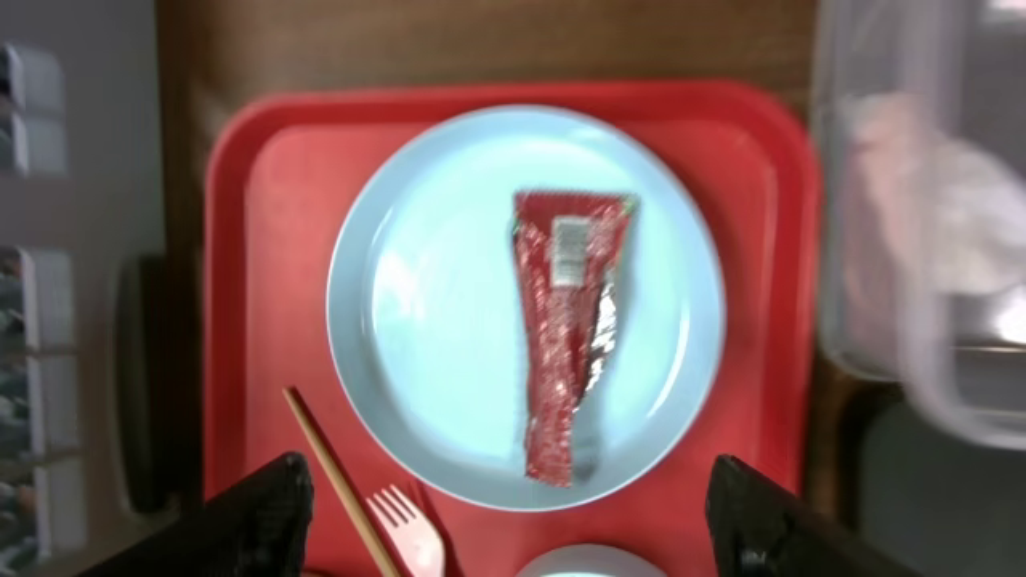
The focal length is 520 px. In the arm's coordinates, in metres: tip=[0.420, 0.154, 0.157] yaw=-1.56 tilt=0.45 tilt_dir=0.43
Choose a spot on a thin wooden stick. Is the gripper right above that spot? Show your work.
Thin wooden stick: at (350, 502)
Spot straight below the gripper: (571, 357)
Offset right in the image ≈ -0.119 m
Offset up in the image ≈ -0.086 m
Image right, in the arm's axes = (cos(yaw), sin(yaw)) = (cos(-1.56), sin(-1.56)) = (0.011, -1.000)
Image up, in the arm's axes = (-sin(yaw), cos(yaw)) = (1.000, 0.011)
Move = offset right × image right + offset up × image up = -0.119 × (0.011, -1.000) + (-0.086) × (1.000, 0.011) = (-0.087, 0.118) m
New position = tip + move = (0.420, 0.154) + (-0.087, 0.118) = (0.333, 0.272) m
Distance to move = √((-0.087)² + 0.118²) = 0.147 m
Lined up (within 0.02 m)? 0.147 ≥ 0.02, so no
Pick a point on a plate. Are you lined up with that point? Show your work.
Plate: at (425, 318)
Spot straight below the gripper: (571, 357)
Offset right in the image ≈ -0.075 m
Offset up in the image ≈ 0.015 m
Image right, in the arm's axes = (cos(yaw), sin(yaw)) = (cos(-1.56), sin(-1.56)) = (0.011, -1.000)
Image up, in the arm's axes = (-sin(yaw), cos(yaw)) = (1.000, 0.011)
Move = offset right × image right + offset up × image up = -0.075 × (0.011, -1.000) + 0.015 × (1.000, 0.011) = (0.014, 0.075) m
New position = tip + move = (0.420, 0.154) + (0.014, 0.075) = (0.434, 0.229) m
Distance to move = √(0.014² + 0.075²) = 0.076 m
Lined up (within 0.02 m)? 0.076 ≥ 0.02, so no
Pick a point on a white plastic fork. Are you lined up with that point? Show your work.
White plastic fork: at (411, 531)
Spot straight below the gripper: (571, 357)
Offset right in the image ≈ -0.083 m
Offset up in the image ≈ -0.096 m
Image right, in the arm's axes = (cos(yaw), sin(yaw)) = (cos(-1.56), sin(-1.56)) = (0.011, -1.000)
Image up, in the arm's axes = (-sin(yaw), cos(yaw)) = (1.000, 0.011)
Move = offset right × image right + offset up × image up = -0.083 × (0.011, -1.000) + (-0.096) × (1.000, 0.011) = (-0.097, 0.082) m
New position = tip + move = (0.420, 0.154) + (-0.097, 0.082) = (0.323, 0.236) m
Distance to move = √((-0.097)² + 0.082²) = 0.127 m
Lined up (within 0.02 m)? 0.127 ≥ 0.02, so no
